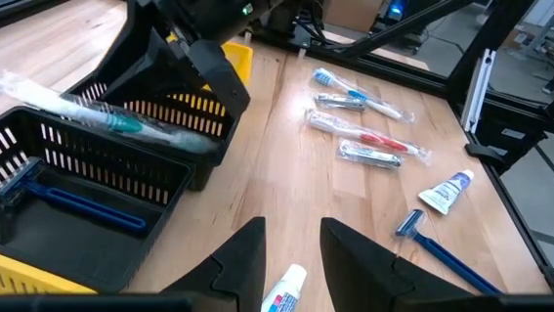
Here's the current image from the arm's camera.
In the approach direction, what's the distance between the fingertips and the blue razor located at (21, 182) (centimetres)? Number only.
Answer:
14.1
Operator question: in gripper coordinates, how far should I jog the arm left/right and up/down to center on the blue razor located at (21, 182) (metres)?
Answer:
left 0.210, down 0.034
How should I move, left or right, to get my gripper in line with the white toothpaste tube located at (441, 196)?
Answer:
right
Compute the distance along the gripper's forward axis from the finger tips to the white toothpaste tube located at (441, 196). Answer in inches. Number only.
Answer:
10.0
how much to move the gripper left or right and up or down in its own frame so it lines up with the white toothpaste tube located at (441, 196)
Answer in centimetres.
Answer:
right 20.0, down 9.4
